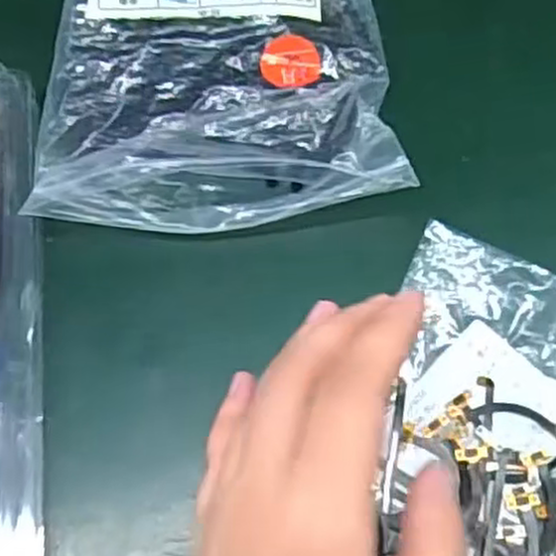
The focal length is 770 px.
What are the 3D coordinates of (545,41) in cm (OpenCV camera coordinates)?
(11.9, -10.5, 33.6)

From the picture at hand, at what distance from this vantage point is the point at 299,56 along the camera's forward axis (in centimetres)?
31.7

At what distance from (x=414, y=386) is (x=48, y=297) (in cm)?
14.0

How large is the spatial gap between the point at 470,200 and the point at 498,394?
0.274 ft

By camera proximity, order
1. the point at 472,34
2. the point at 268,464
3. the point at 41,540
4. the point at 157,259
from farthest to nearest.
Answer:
the point at 472,34
the point at 157,259
the point at 41,540
the point at 268,464

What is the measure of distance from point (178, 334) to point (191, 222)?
0.142 ft

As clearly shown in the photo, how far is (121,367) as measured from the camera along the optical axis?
11.28 inches

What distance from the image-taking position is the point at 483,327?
0.282m

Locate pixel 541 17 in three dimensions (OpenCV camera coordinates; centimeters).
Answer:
(11.9, -11.8, 34.2)

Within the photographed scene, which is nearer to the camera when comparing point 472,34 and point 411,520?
point 411,520

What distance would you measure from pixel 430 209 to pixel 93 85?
14.7 centimetres

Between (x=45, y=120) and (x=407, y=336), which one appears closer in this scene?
(x=407, y=336)

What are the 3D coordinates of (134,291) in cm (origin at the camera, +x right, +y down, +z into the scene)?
(-5.6, 0.5, 30.2)

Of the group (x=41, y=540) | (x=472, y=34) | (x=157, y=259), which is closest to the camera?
(x=41, y=540)

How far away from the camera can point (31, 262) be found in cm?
28.6

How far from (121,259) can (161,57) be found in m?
0.086

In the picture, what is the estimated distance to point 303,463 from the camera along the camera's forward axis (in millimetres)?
192

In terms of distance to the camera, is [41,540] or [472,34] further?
[472,34]

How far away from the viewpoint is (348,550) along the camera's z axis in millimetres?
180

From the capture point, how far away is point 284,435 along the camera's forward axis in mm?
200

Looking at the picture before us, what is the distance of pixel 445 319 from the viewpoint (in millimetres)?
284

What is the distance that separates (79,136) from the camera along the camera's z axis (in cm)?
30.8

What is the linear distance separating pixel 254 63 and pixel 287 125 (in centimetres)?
4.0
